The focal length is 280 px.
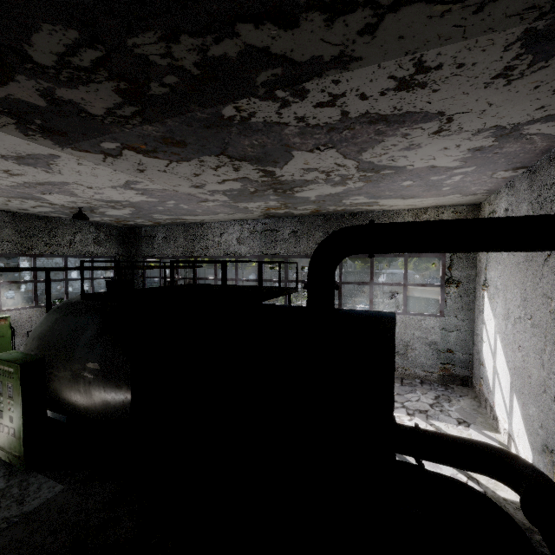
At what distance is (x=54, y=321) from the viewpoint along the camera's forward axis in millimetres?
7309

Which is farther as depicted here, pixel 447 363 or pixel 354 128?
pixel 447 363

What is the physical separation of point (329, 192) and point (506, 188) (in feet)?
15.7

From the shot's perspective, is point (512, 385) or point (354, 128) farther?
point (512, 385)

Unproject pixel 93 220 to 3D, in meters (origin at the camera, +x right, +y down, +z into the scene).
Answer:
(-9.64, -2.97, 14.52)

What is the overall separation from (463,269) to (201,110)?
416 inches

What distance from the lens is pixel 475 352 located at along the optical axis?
10.2 metres

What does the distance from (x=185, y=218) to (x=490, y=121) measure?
40.7ft

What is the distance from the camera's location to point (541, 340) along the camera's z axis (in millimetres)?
5648

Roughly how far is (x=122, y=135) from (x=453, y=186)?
27.3 ft

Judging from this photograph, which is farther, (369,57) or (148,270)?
(148,270)

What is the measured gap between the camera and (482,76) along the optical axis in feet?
10.9

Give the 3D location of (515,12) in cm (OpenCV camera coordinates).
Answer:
(212, -236, 247)

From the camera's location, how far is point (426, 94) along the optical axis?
3.67 m

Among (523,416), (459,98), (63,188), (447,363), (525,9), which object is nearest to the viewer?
(525,9)

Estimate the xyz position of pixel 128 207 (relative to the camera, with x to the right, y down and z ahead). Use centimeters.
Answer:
(-596, -280, 1112)

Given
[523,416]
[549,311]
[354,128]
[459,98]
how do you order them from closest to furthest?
[459,98], [354,128], [549,311], [523,416]

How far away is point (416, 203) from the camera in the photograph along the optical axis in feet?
33.4

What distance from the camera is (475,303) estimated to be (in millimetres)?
10359

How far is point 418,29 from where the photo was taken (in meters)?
2.64

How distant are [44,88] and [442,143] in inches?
246

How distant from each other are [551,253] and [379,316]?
3631mm

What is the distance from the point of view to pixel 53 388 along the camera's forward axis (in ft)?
21.9
